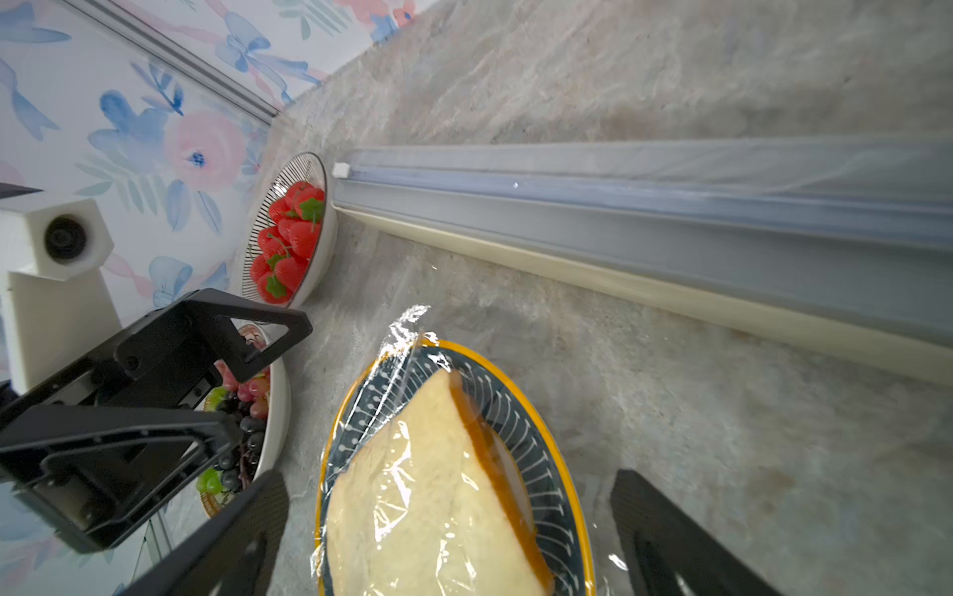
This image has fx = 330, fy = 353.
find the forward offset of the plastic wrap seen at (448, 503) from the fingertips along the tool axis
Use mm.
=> 54 mm
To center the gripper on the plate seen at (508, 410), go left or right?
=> right
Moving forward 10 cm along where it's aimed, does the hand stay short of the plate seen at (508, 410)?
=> no
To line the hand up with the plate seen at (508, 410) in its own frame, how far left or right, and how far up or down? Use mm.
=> 26 mm to the right, 43 mm down
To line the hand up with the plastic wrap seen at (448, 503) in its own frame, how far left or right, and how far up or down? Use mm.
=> 6 mm to the left, 88 mm down
